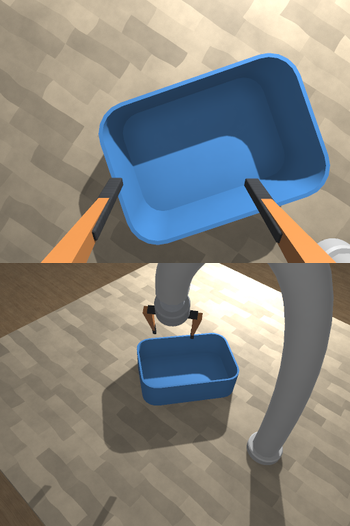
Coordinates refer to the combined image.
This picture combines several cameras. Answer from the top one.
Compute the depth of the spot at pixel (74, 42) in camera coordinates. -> 28.9 centimetres
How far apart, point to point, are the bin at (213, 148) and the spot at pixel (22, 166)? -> 35.7 centimetres
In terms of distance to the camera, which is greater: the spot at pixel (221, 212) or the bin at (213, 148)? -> The bin at (213, 148)
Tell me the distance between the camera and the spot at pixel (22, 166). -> 29.0 centimetres
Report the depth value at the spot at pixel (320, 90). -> 28.2 centimetres
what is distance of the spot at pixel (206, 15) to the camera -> 28.5 centimetres
